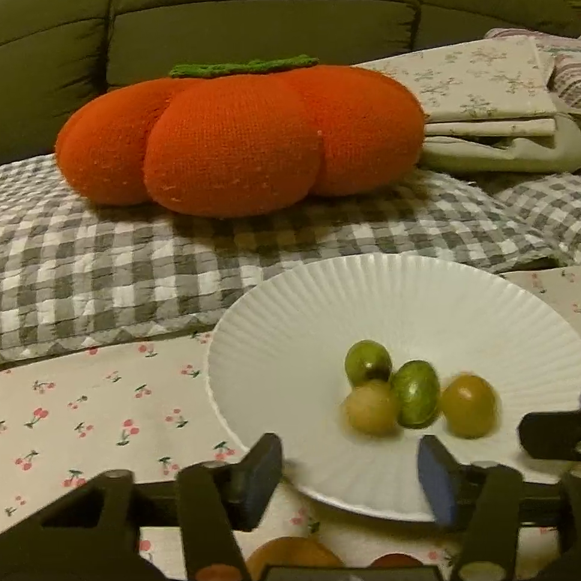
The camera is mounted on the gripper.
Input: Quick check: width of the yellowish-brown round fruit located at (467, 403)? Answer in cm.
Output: 2.6cm
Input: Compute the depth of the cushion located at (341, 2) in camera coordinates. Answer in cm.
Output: 65.8cm
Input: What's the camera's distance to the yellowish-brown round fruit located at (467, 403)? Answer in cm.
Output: 20.3cm
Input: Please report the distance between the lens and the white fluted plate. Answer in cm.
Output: 25.8cm
